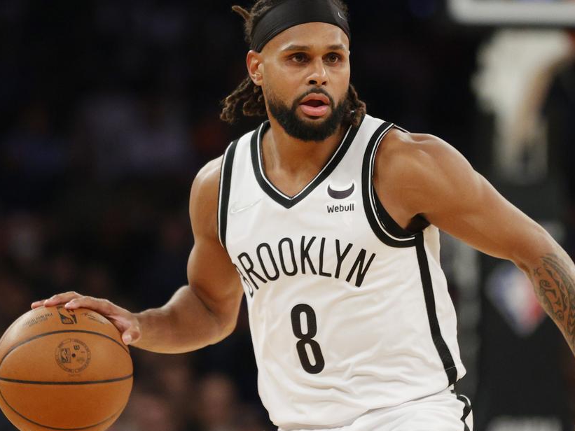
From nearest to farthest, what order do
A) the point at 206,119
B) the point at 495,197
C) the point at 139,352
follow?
1. the point at 495,197
2. the point at 139,352
3. the point at 206,119

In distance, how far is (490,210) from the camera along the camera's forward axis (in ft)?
25.2

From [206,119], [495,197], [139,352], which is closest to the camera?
[495,197]

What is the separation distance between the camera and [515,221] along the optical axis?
25.4 ft

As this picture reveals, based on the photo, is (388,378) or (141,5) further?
(141,5)

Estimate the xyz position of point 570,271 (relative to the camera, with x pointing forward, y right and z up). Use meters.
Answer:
(7.75, 0.93, -0.19)

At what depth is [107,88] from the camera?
2326cm

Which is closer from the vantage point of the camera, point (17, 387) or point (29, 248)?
point (17, 387)

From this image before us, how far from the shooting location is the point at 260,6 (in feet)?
27.6

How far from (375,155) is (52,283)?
12.0 m

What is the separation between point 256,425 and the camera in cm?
1861

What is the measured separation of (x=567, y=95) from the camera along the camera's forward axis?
22.0 meters

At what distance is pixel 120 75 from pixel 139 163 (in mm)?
1389

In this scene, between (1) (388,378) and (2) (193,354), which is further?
(2) (193,354)

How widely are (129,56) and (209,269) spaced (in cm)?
1535

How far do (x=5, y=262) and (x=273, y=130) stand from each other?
11.3m

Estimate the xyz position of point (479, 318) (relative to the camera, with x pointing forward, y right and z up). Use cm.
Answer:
(1687, 137, -73)

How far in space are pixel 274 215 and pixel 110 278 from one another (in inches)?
508

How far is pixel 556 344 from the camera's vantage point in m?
16.9

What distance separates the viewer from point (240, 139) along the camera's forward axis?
8.70 metres

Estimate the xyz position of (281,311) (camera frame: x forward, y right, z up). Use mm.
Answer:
(7985, -21, -323)

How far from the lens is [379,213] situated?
780cm

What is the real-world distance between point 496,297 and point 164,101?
726 centimetres
